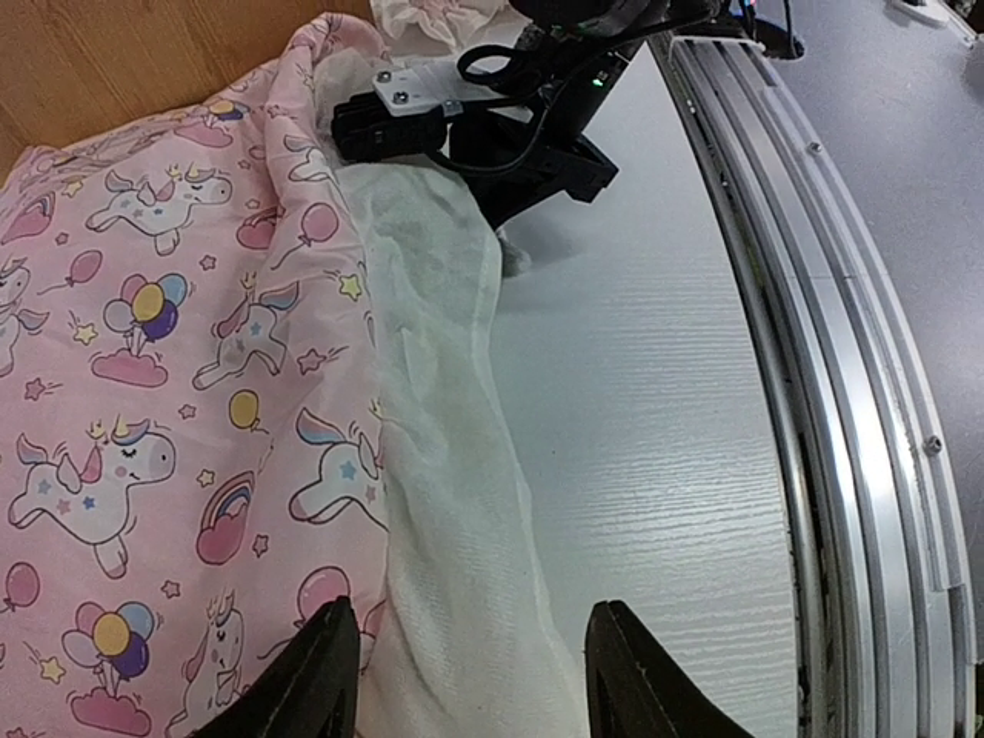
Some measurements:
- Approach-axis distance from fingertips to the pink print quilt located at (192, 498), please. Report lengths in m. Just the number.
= 0.061
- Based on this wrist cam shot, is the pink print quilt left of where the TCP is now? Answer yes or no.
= Yes
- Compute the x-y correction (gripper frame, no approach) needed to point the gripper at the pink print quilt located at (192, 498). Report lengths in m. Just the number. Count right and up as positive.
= (-0.097, -0.023)
